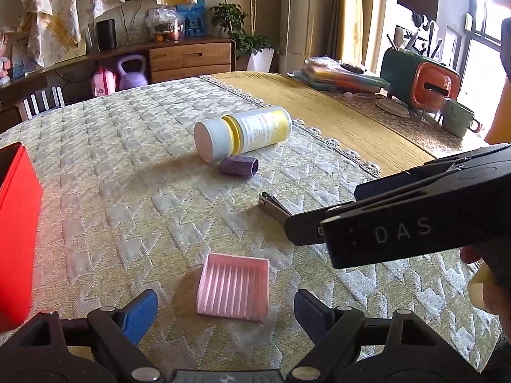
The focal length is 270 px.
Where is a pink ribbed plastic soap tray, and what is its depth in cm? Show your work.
Pixel: (234, 291)
Edge pixels: (199, 283), (269, 291)
Apparent size = sqrt((269 - 199)^2 + (291 - 283)^2) = 70 px
Actual size: about 4.4 cm
Distance from the camera = focal length * actual size / apparent size = 270 * 4.4 / 70 = 17.0 cm
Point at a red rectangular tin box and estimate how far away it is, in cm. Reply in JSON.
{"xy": [7, 240], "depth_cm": 14.6}
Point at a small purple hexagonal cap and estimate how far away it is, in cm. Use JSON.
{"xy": [239, 167], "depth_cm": 25.7}
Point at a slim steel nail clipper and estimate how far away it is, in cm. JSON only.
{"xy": [273, 206], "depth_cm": 21.8}
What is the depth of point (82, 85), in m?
1.48
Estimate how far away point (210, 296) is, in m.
0.17
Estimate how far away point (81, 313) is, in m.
0.16
